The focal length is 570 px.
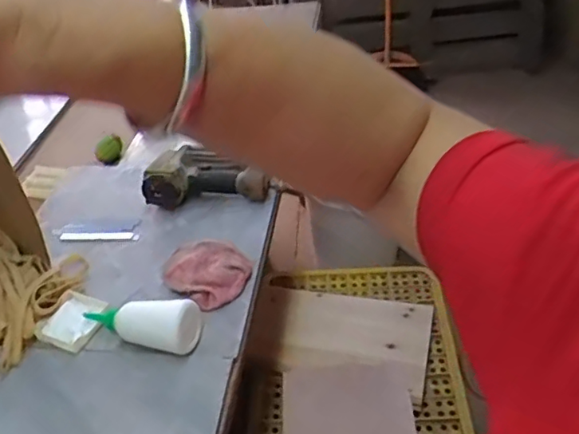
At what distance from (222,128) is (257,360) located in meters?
0.89

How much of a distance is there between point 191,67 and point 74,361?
588 mm

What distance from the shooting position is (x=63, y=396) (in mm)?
678

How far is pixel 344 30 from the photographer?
2.21m

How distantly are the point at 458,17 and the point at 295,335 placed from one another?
208.7 centimetres

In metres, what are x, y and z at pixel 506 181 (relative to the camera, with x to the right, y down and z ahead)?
(0.105, -0.017, 0.273)

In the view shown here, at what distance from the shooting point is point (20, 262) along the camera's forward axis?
0.80 metres

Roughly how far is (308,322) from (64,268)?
1.670 feet

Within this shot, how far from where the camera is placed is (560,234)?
0.25m

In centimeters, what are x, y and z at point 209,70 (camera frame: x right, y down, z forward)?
(-3.3, -6.0, 23.1)

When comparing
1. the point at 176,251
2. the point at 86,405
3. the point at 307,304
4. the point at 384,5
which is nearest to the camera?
the point at 86,405

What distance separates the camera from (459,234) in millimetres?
279

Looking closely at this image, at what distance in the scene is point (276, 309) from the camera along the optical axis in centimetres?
115.1

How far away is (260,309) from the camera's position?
3.714 ft

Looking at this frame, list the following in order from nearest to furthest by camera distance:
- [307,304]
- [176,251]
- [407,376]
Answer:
[176,251] → [407,376] → [307,304]

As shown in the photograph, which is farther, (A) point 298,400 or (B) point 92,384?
(A) point 298,400

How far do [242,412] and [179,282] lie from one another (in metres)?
0.41

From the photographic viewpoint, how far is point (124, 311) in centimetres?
69.1

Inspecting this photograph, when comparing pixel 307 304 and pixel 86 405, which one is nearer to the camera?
pixel 86 405

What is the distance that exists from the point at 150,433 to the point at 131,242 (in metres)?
0.32

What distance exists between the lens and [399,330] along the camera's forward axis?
3.672 feet

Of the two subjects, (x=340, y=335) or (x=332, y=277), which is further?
(x=332, y=277)

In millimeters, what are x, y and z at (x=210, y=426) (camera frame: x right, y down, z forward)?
(-87, 231, 626)
